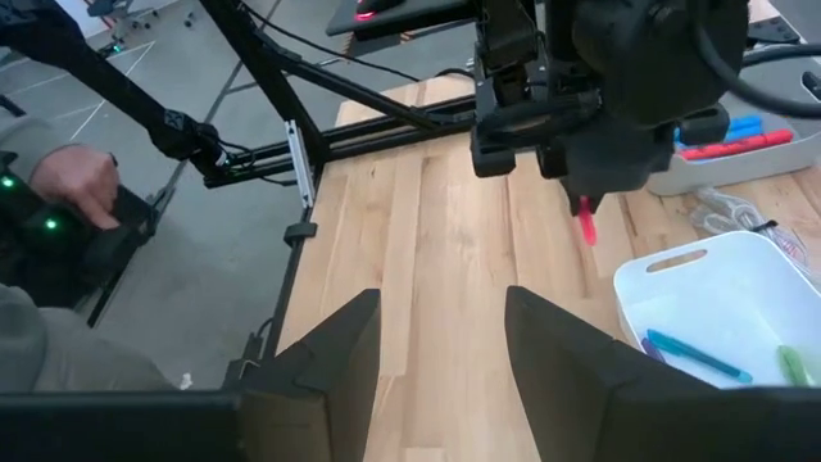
Query: Test item: indicate whether the blue marker seen at (671, 345) is located left or right of the gripper.
Result: Right for the blue marker seen at (671, 345).
Query: In the gripper frame, how far must I translate up or down so I'm aligned with the blue marker seen at (671, 345)? A rough figure will do.
Result: Target offset 19 cm down.
Query: Along the approach direction, how far is the blue marker seen at (671, 345) past the fingertips? A rough figure will do.
Result: 25 cm or so.
